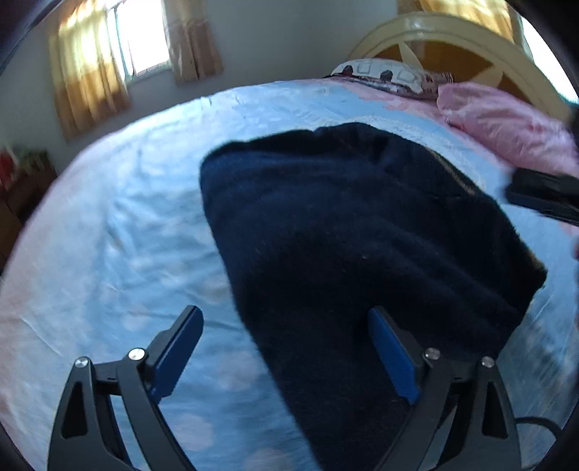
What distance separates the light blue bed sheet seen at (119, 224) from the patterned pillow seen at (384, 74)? 108.3 centimeters
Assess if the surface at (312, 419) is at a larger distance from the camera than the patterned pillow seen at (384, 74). No
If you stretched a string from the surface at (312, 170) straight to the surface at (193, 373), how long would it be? 19.7 centimeters
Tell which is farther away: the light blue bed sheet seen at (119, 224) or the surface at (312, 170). The light blue bed sheet seen at (119, 224)
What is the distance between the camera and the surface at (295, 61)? 146.9 centimeters
